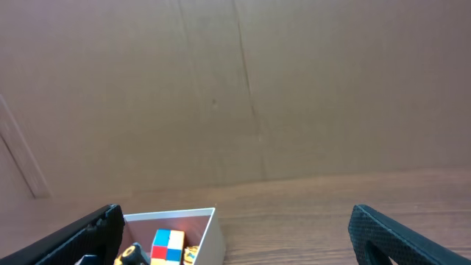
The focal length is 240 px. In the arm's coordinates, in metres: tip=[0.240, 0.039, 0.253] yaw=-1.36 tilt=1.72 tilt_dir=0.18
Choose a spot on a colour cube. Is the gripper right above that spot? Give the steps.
Colour cube: at (167, 244)
Spot straight below the gripper: below the image
Offset right in the image ≈ -0.165 m
Offset up in the image ≈ 0.263 m
Image right, in the arm's axes = (cos(yaw), sin(yaw)) = (cos(-1.36), sin(-1.36)) = (0.209, -0.978)
Image up, in the arm's axes = (-sin(yaw), cos(yaw)) = (0.978, 0.209)
Move = offset right × image right + offset up × image up = -0.165 × (0.209, -0.978) + 0.263 × (0.978, 0.209) = (0.223, 0.216) m
Goal = tip + move = (0.240, 0.039) + (0.223, 0.216) = (0.463, 0.255) m
Length of the move = √(0.223² + 0.216²) = 0.310 m
Lined up (within 0.02 m)? 0.310 ≥ 0.02, so no
